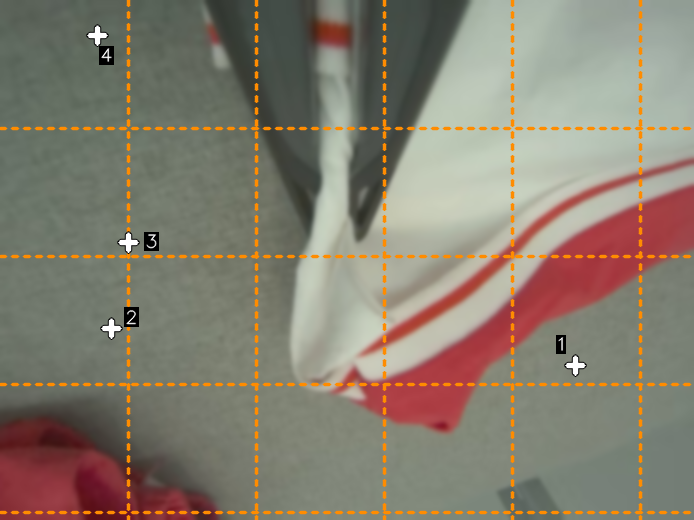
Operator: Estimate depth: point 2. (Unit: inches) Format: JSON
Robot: {"result_in": 4.6}
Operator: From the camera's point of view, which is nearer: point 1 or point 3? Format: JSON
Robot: {"result": "point 3"}
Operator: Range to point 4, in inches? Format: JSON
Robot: {"result_in": 3.1}
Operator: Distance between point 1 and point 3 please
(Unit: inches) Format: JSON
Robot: {"result_in": 8.1}
